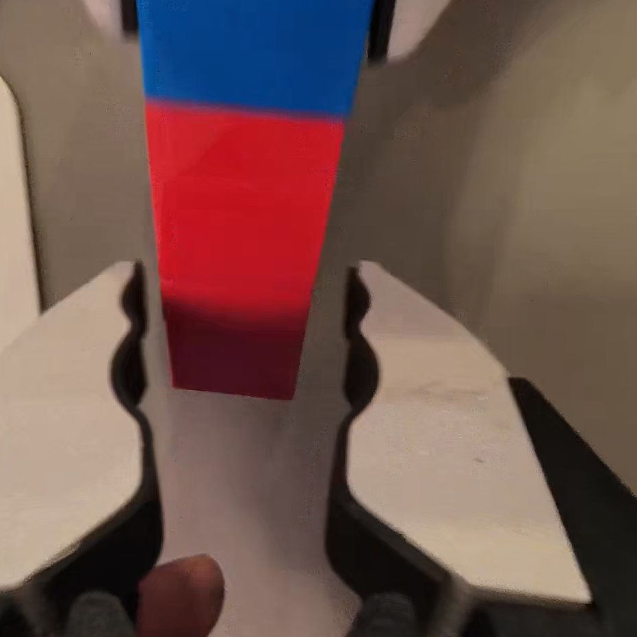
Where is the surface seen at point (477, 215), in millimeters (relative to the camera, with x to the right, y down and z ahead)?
(54, -37, 205)

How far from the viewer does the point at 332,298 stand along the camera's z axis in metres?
0.202

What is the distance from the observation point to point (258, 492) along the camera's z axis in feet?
0.653

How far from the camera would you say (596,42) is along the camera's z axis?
0.680ft

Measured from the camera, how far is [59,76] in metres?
0.199

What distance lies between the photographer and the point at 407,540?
6.8 centimetres

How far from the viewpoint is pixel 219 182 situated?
0.299ft

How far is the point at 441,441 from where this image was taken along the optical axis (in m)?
0.082

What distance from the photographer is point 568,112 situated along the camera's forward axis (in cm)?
20.7

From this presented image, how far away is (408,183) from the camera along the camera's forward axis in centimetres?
20.4
